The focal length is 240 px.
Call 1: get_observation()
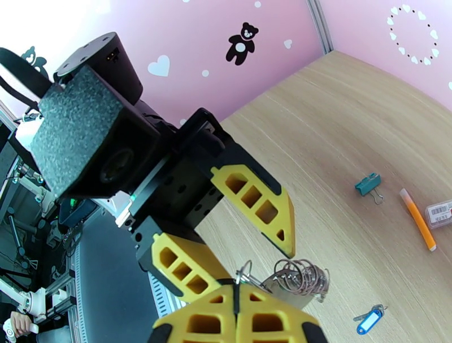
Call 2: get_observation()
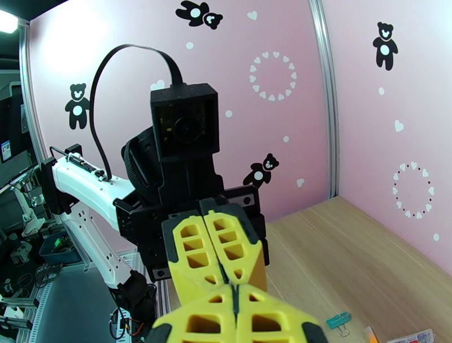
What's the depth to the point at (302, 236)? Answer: 72.0 cm
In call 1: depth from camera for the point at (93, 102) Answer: 6.2 cm
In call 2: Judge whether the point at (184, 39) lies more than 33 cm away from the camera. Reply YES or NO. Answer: YES
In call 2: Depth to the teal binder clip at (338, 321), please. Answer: 40.1 cm
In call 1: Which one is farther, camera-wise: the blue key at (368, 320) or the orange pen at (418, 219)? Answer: the orange pen
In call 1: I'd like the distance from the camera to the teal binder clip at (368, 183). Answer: 39.5 cm
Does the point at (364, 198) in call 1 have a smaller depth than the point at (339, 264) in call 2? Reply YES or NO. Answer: YES
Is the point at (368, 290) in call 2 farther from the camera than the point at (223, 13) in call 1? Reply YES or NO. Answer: NO
